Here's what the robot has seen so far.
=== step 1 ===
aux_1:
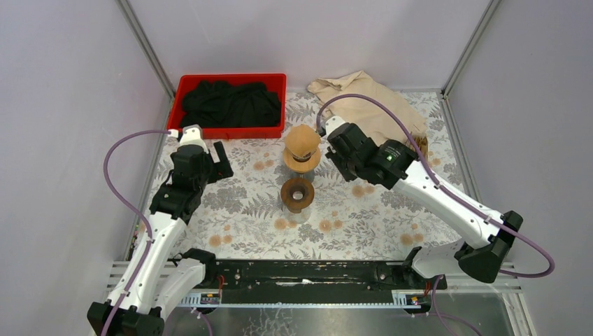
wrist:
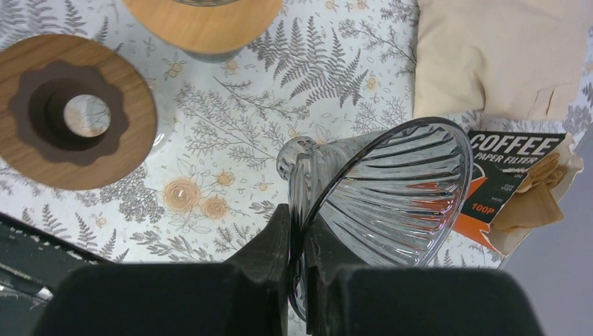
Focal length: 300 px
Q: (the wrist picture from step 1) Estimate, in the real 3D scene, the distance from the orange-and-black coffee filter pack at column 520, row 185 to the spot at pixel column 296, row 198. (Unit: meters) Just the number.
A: 0.292
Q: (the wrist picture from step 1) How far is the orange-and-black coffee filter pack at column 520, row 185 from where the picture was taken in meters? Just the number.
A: 0.311
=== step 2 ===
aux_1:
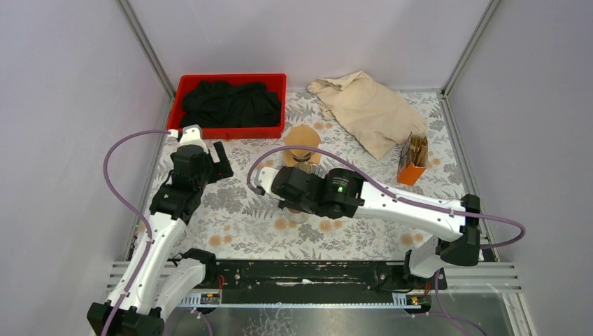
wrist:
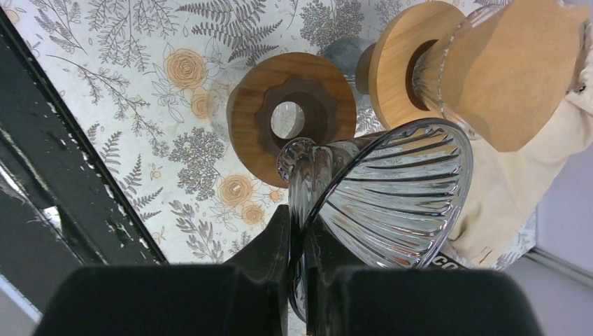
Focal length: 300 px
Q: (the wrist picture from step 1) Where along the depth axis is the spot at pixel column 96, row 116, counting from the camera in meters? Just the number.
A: 0.324
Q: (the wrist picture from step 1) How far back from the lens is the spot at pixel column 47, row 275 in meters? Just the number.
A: 0.337
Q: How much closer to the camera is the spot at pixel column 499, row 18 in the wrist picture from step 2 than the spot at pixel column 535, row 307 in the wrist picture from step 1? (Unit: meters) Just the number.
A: 0.313
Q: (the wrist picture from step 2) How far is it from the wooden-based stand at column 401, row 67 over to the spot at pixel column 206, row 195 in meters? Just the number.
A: 0.251
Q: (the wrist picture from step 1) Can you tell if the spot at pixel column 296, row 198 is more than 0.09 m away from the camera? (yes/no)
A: yes
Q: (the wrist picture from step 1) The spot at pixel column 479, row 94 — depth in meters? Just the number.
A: 0.394
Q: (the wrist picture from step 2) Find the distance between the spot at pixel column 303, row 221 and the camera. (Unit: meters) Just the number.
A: 0.113
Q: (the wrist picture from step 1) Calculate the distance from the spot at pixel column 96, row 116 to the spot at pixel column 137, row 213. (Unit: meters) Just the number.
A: 0.116
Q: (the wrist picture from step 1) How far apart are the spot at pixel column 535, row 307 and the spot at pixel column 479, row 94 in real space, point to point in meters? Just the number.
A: 0.365
